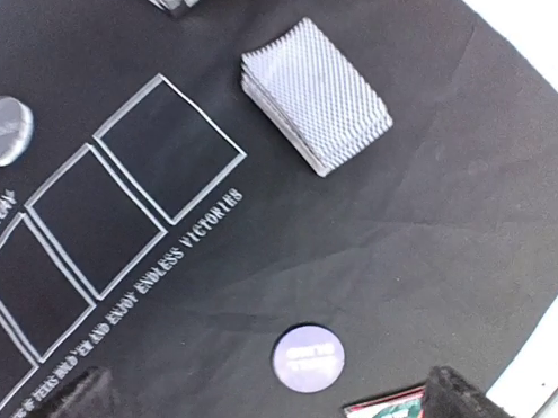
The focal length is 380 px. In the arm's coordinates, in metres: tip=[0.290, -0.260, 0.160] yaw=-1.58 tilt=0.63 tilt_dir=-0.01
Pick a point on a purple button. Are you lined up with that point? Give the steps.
Purple button: pixel (308, 361)
Going straight down, the gripper lands at: (270, 319)
Error right in the picture ≈ 0.025 m
Error up in the picture ≈ -0.029 m
Picture right, in the arm's axes = (cos(yaw), sin(yaw)) = (cos(-1.58), sin(-1.58)) = (-0.009, -1.000)
Picture up, in the arm's axes = (-sin(yaw), cos(yaw)) = (1.000, -0.009)
Move = error right · picture right + error up · picture up = 0.025 · (-0.009, -1.000) + (-0.029) · (1.000, -0.009) = (-0.029, -0.025) m
Goal = tip + move = (0.290, -0.260) + (-0.029, -0.025) = (0.261, -0.285) m
Length of the move = √((-0.029)² + (-0.025)²) = 0.038 m
Lined up (within 0.02 m)? 0.038 ≥ 0.02, so no
